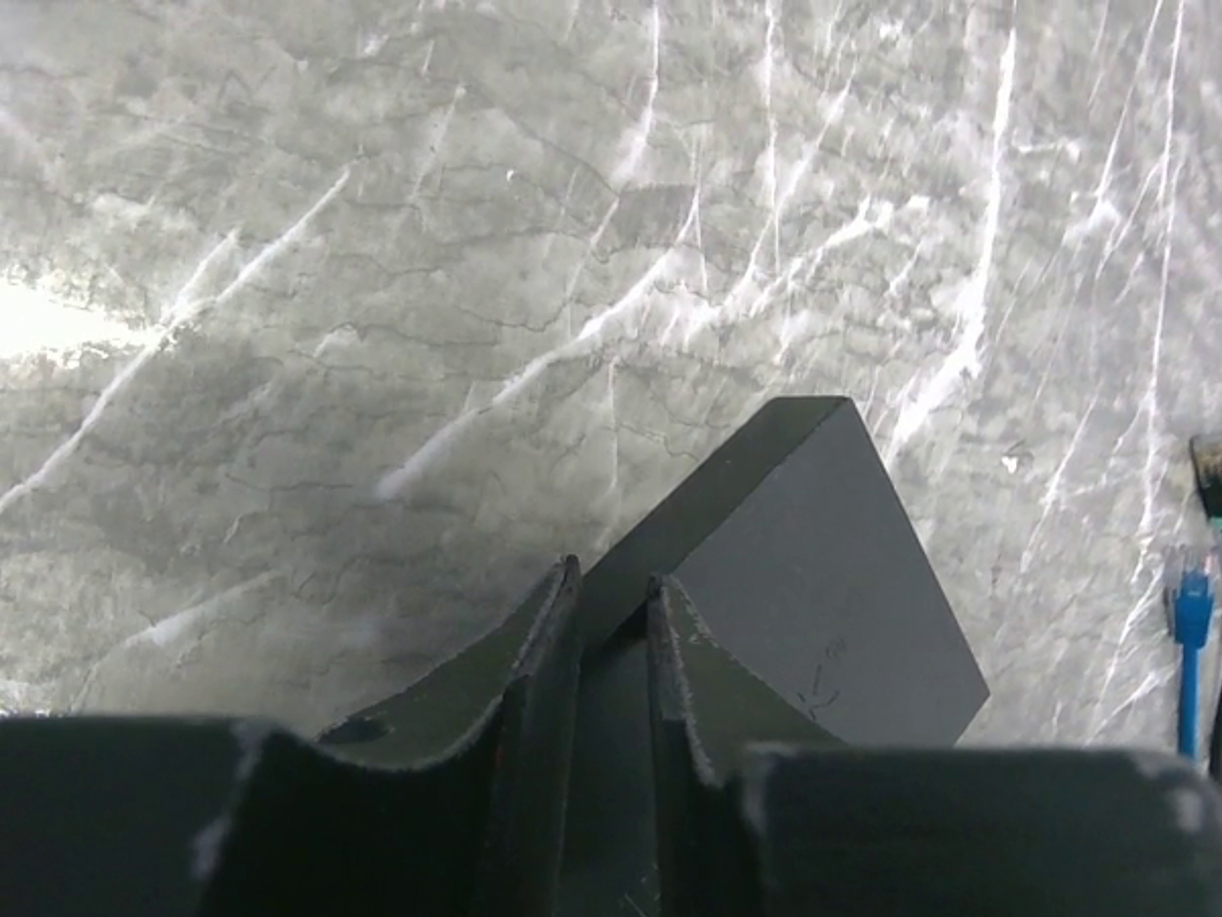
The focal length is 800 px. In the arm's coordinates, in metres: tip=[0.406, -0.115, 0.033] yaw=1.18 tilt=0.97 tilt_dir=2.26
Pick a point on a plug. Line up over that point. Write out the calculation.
Plug: at (1212, 453)
Where the gripper would land: (599, 584)
Offset right in the image ≈ 0.289 m
Offset up in the image ≈ 0.025 m
Image right, in the arm's axes = (cos(yaw), sin(yaw)) = (cos(1.18), sin(1.18)) = (0.381, 0.925)
Image up, in the arm's axes = (-sin(yaw), cos(yaw)) = (-0.925, 0.381)
Move = offset right × image right + offset up × image up = 0.289 × (0.381, 0.925) + 0.025 × (-0.925, 0.381) = (0.087, 0.277) m
Goal = tip + move = (0.406, -0.115) + (0.087, 0.277) = (0.493, 0.162) m
Distance to move = √(0.087² + 0.277²) = 0.290 m
Lined up already (within 0.02 m)? 0.290 ≥ 0.02, so no
